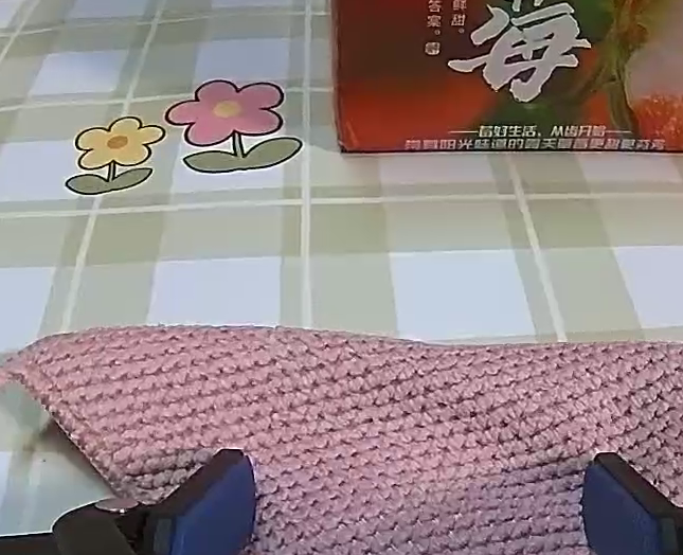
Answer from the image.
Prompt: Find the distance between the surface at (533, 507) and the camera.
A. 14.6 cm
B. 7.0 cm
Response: A

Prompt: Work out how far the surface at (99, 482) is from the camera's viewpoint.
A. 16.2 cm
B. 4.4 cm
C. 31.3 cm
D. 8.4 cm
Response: A

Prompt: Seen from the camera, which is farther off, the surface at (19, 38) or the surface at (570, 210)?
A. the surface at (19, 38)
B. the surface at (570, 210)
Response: A

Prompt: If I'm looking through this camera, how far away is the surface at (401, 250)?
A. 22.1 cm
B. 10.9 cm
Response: A

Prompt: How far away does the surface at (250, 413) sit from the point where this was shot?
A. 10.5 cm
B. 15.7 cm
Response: B

